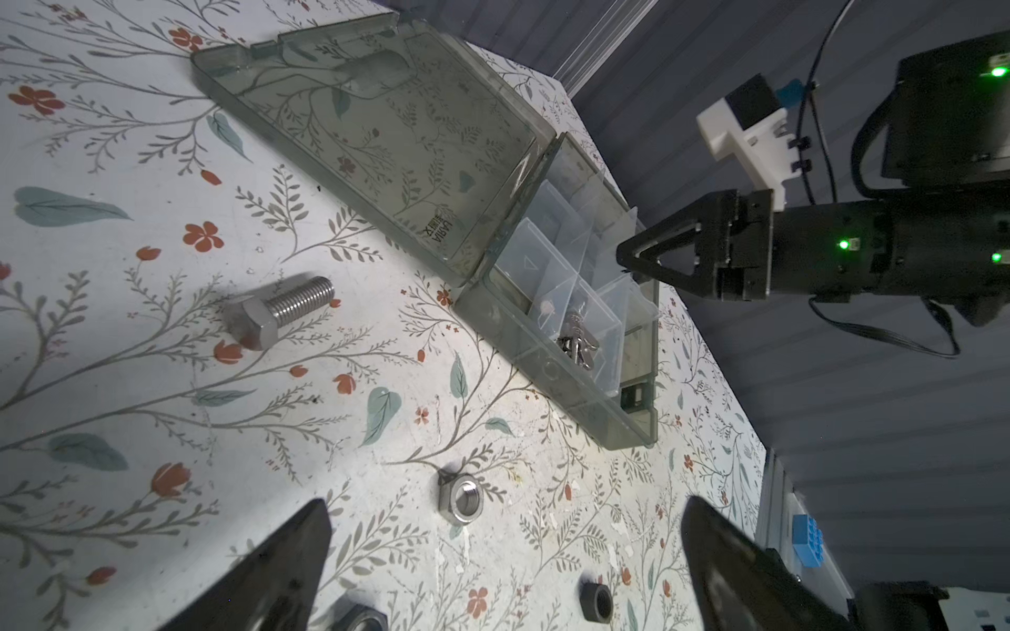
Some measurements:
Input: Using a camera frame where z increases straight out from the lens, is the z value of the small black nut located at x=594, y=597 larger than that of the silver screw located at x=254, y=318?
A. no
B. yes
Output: B.
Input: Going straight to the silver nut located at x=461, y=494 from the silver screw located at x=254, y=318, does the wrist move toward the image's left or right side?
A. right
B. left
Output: A.
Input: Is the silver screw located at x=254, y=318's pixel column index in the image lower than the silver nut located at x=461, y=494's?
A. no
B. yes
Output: B.
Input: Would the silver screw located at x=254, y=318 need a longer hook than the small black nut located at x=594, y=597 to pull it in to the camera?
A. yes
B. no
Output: B.
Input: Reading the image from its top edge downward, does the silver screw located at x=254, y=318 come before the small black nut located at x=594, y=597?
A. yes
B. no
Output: A.
